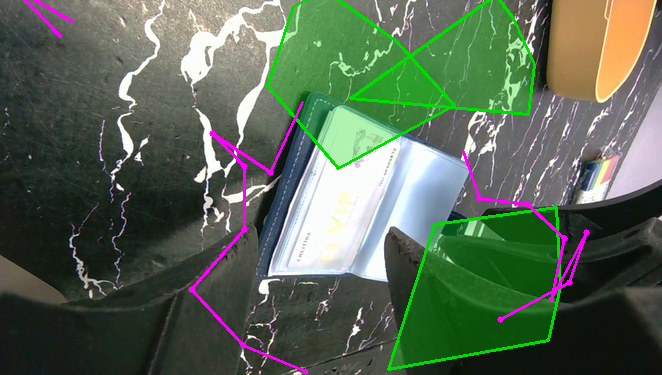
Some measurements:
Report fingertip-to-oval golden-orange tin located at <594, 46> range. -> approximately 271 millimeters
